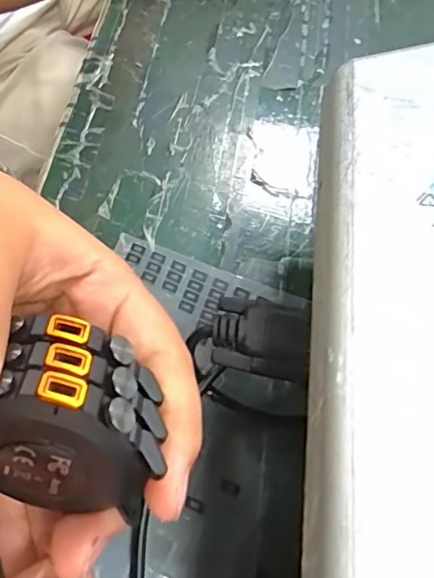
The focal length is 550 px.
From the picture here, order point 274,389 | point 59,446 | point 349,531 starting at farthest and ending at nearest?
point 274,389, point 349,531, point 59,446

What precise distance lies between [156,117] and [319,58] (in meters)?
0.130

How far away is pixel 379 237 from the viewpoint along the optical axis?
0.582ft

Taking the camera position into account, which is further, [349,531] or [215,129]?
[215,129]

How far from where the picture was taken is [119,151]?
0.322 metres

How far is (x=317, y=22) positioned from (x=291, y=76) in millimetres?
66

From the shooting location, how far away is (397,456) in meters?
0.151

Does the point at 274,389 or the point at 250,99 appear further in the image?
the point at 250,99

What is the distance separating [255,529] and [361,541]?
0.121 metres

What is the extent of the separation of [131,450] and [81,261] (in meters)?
0.064

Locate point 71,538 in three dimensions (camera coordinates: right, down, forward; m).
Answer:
(-0.037, 0.061, 0.141)

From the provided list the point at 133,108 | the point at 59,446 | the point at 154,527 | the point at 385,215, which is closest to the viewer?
the point at 59,446

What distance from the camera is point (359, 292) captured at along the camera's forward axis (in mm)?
172

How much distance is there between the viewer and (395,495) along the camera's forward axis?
14.7 cm

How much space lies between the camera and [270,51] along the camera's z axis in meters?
0.378

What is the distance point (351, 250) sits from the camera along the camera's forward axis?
17.7 centimetres

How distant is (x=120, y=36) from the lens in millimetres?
360

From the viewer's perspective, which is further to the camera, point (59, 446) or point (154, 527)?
point (154, 527)

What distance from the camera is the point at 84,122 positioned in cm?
32.5

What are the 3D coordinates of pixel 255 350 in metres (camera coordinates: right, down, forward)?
(0.013, 0.022, 0.224)

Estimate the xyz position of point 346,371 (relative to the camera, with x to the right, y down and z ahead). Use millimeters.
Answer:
(34, 21, 163)

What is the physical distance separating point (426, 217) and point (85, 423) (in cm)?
11.7
